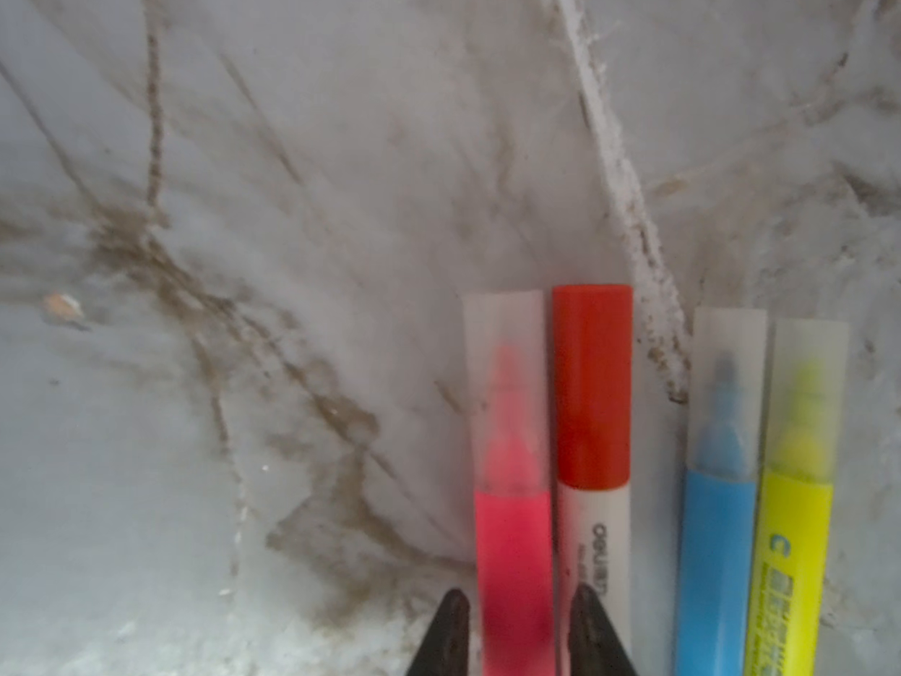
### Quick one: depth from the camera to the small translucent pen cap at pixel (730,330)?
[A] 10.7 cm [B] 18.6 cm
A

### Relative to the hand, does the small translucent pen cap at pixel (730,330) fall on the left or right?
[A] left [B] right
B

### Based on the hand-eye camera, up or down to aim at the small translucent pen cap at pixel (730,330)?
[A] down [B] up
B

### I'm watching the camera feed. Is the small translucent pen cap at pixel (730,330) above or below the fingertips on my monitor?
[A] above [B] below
A

